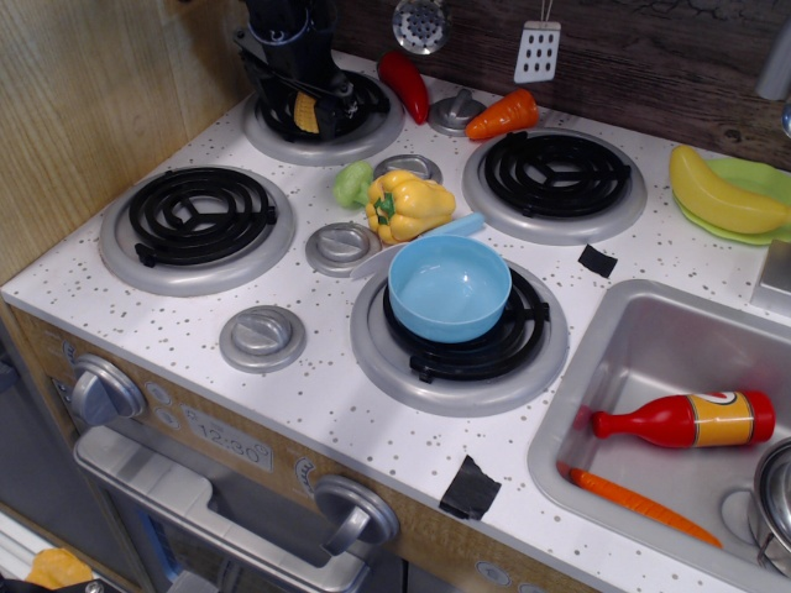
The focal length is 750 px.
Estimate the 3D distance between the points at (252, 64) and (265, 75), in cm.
1.2
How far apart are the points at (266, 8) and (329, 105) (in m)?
0.09
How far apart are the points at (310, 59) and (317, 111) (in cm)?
3.8
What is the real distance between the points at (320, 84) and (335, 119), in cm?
3.2
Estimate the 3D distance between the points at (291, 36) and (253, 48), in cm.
6.4
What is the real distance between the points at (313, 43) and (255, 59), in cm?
5.8
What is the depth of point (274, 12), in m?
0.47
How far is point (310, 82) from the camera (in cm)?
53.4
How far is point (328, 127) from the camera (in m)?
0.57
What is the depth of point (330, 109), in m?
0.54
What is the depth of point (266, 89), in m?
0.58
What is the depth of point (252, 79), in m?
0.57
